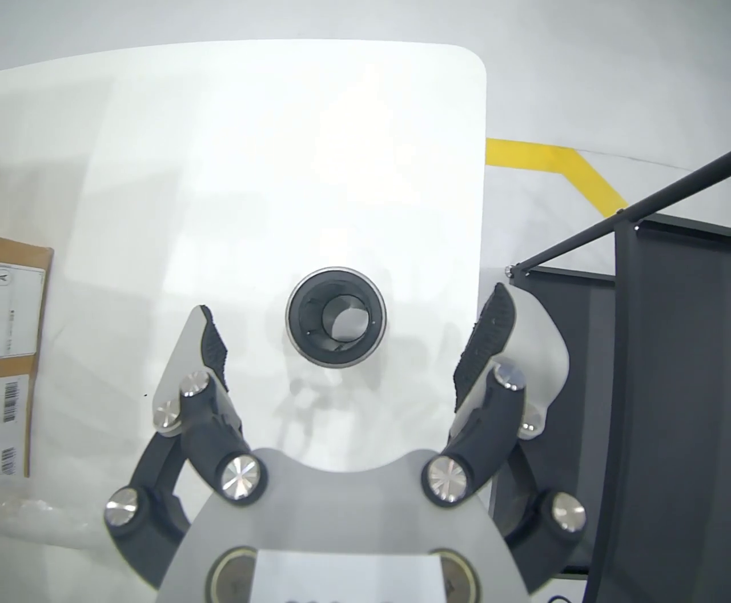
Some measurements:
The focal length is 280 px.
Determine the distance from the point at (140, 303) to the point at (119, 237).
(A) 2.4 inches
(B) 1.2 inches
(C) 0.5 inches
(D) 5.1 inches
A

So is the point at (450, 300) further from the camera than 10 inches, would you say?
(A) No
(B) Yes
A

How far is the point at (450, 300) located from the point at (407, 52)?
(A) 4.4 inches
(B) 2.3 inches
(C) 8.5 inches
C

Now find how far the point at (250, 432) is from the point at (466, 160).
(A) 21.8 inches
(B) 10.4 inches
B

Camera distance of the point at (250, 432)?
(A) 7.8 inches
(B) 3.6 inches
A

